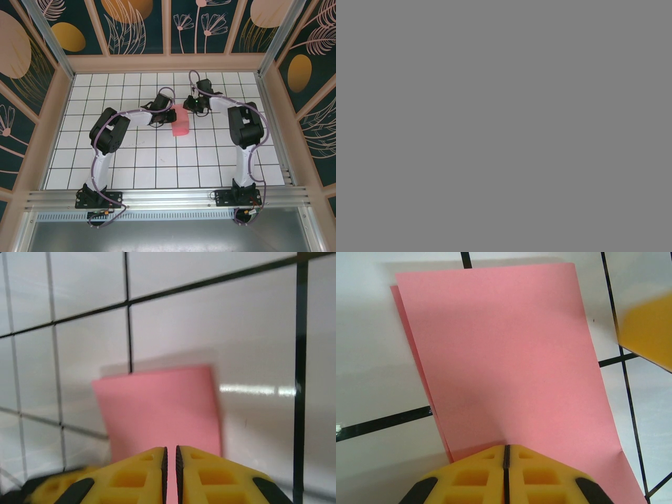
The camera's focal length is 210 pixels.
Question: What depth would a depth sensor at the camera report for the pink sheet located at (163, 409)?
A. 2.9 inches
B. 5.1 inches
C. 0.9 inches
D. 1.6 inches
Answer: B. 5.1 inches

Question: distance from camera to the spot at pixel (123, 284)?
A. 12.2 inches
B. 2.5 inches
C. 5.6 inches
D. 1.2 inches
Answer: C. 5.6 inches

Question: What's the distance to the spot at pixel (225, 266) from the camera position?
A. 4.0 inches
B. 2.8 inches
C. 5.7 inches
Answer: A. 4.0 inches

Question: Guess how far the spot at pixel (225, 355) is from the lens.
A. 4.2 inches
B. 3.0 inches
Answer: A. 4.2 inches

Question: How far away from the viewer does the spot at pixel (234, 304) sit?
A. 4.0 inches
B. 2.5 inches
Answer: A. 4.0 inches

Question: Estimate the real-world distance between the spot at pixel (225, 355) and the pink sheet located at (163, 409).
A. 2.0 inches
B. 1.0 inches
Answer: A. 2.0 inches

